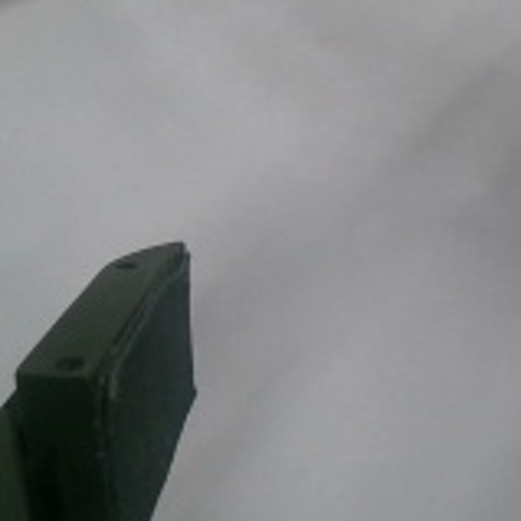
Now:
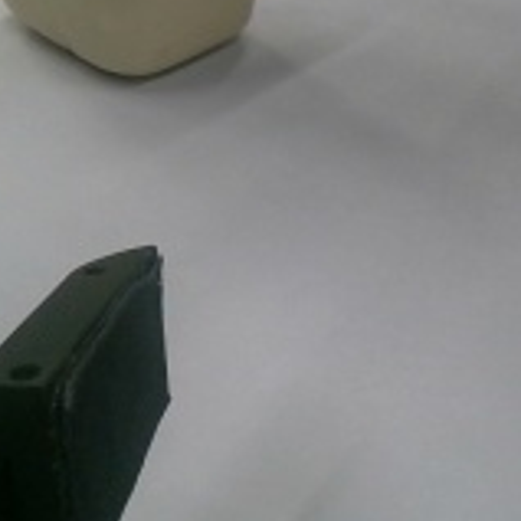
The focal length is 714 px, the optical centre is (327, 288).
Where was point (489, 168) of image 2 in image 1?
[307, 156]
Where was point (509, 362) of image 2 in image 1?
[266, 455]
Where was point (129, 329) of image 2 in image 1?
on the gripper
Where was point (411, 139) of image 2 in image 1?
[212, 101]
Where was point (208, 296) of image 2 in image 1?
out of view
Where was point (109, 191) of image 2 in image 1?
out of view
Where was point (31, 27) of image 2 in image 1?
out of view
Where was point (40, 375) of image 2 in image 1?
on the gripper
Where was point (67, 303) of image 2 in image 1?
on the gripper
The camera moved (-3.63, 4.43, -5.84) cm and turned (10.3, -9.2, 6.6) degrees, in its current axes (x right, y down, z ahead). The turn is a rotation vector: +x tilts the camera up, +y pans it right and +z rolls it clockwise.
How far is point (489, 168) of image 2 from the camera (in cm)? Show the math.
Same point in image 1: (307, 156)
Lens distortion: small
Corrected for the turn = (307, 156) rotated by (-10.3, 9.2, -6.6) degrees = (414, 282)
Parallax in y = 282 - 168 = 114 px
Pixels from centre = 282 - 288 = -6 px
Depth = (focal length * move down - pixels from centre * move ahead) / parallax = (714 * 4.43 - (-6) * (-5.84)) / 114 = (3163.02 - 35.04) / 114 = 3127.98 / 114 = 27.4 cm
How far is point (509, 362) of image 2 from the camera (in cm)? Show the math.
Same point in image 1: (266, 455)
Lens distortion: small
Corrected for the turn = (266, 455) rotated by (-10.3, 9.2, -6.6) degrees = (409, 598)
Parallax in y = 598 - 362 = 236 px
Pixels from centre = 598 - 288 = 310 px
Depth = (focal length * move down - pixels from centre * move ahead) / parallax = (714 * 4.43 - 310 * (-5.84)) / 236 = (3163.02 - (-1810.4)) / 236 = 4973.42 / 236 = 21.1 cm
